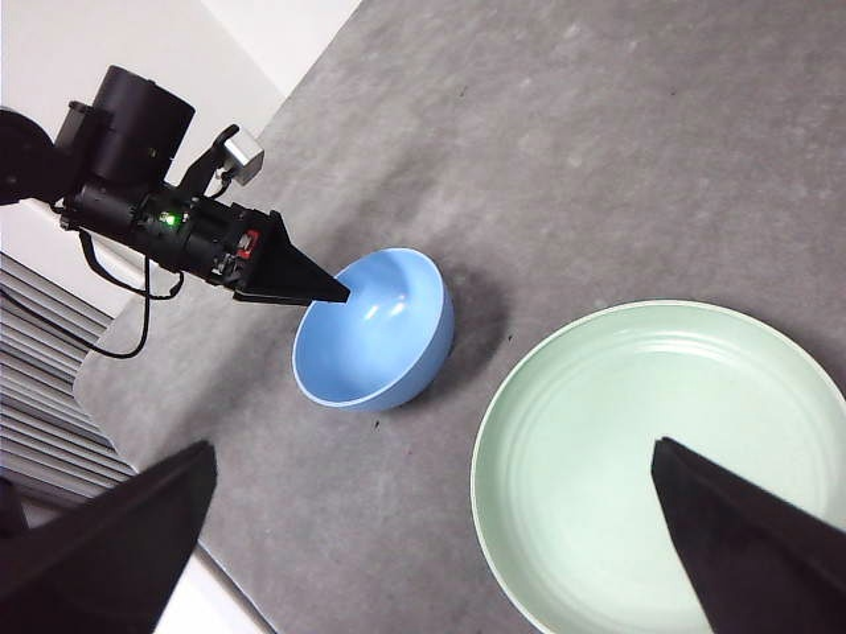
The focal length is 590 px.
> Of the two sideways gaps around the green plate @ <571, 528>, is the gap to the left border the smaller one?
no
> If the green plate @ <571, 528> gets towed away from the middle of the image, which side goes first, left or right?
right
